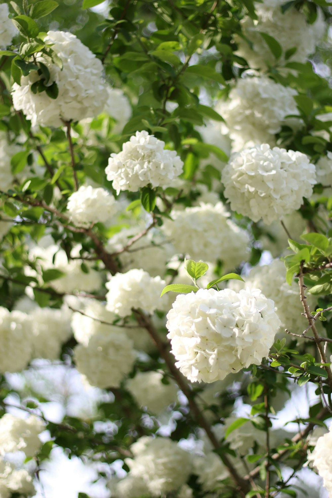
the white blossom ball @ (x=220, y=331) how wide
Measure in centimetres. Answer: 11.7 centimetres.
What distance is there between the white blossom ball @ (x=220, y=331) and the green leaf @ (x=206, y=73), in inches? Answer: 18.5 inches.
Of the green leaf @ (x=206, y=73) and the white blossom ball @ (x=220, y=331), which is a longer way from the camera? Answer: The green leaf.
